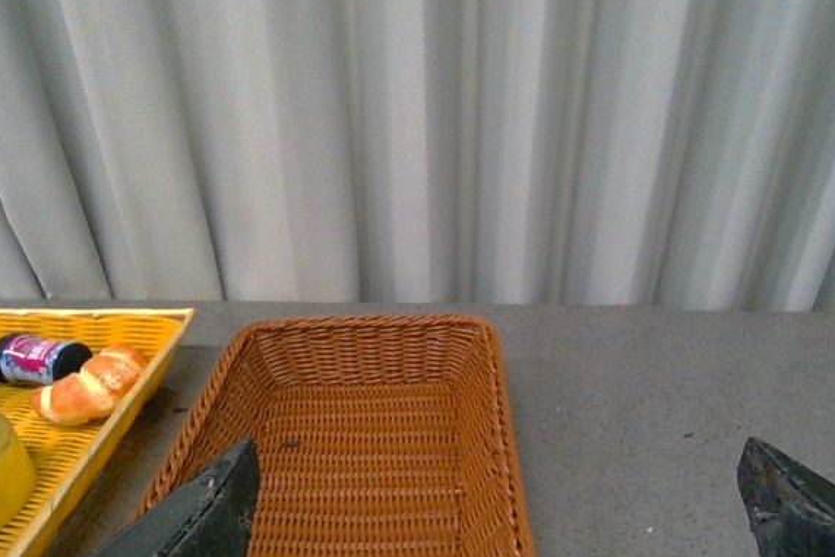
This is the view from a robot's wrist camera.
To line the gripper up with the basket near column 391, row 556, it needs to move 0.041 m to the left.
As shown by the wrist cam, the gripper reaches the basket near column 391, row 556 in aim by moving down.
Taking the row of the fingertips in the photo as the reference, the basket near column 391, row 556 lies below it.
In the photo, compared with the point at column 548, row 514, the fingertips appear higher.
